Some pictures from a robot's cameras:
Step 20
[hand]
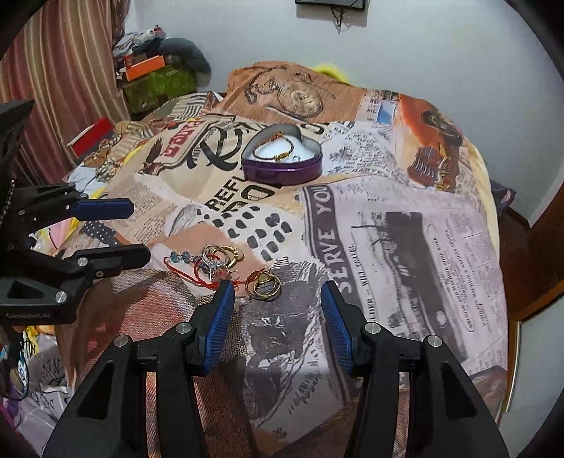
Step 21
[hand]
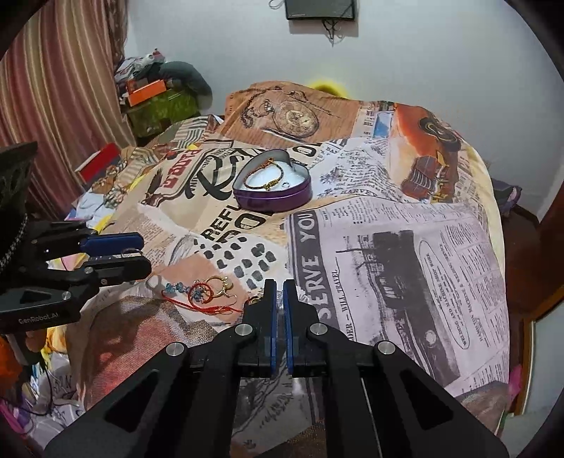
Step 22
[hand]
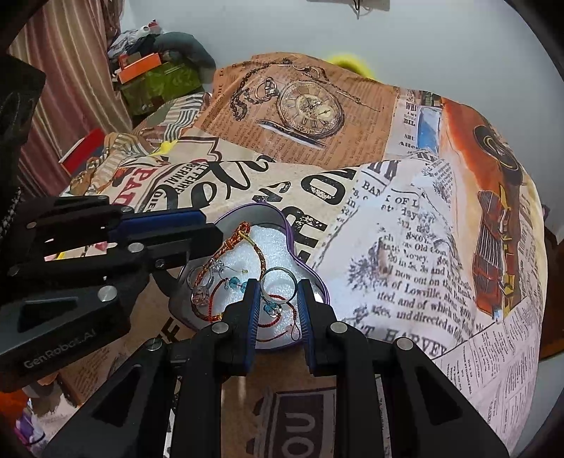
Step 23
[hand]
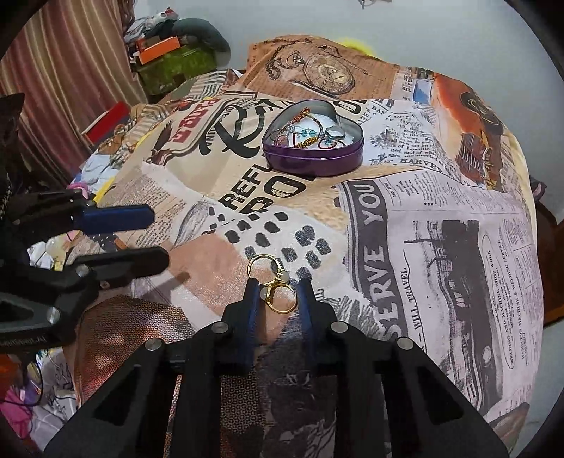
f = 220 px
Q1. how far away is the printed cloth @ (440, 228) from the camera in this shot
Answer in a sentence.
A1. The camera is 5.4 inches from the printed cloth @ (440, 228).

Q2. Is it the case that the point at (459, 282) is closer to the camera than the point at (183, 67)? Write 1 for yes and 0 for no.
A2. 1

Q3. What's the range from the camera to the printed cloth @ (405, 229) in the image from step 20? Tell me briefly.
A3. 7.9 inches from the camera.

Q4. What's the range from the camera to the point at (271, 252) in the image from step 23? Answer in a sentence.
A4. The camera is 5.2 inches from the point at (271, 252) in the image from step 23.

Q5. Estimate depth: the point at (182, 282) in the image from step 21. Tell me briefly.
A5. Around 6.9 inches.

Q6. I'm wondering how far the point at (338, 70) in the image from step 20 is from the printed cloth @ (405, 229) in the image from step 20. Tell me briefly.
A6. Roughly 51.2 inches.

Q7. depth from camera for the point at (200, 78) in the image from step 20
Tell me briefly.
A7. Roughly 53.7 inches from the viewpoint.

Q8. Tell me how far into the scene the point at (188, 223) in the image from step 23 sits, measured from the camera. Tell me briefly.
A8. Somewhere near 7.6 inches.

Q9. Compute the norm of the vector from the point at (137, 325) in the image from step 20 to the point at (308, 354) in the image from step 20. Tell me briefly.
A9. Just about 4.4 inches.

